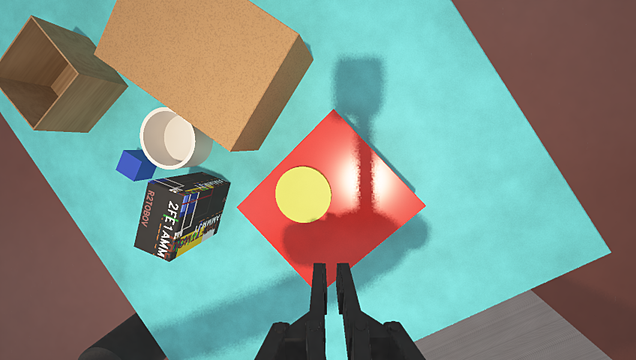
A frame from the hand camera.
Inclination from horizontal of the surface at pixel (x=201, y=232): 90 deg
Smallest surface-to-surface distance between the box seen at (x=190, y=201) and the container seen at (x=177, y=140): 0.4 inches
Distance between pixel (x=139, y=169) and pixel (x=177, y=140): 2.1 inches
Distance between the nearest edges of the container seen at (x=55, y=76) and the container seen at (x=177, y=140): 2.5 inches
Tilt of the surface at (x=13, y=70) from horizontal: 90 deg
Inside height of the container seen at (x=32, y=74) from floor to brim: 2.2 inches
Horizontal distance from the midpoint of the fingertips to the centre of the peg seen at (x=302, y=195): 1.9 inches
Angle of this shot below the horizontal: 78 deg
